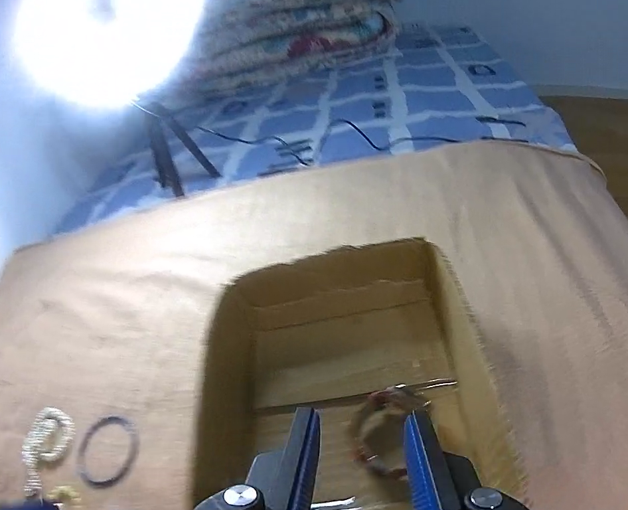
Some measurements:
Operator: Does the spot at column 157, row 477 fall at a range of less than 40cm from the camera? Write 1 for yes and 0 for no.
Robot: 1
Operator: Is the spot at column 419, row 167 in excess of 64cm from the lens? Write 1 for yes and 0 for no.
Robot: 0
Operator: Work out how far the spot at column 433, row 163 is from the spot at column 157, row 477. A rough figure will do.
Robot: 45cm
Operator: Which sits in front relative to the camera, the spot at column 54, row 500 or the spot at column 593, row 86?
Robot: the spot at column 54, row 500
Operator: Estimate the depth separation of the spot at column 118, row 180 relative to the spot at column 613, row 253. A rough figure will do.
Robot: 53cm
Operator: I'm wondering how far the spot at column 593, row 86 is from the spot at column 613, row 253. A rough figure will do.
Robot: 148cm
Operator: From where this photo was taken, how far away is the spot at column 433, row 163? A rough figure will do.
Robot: 49cm
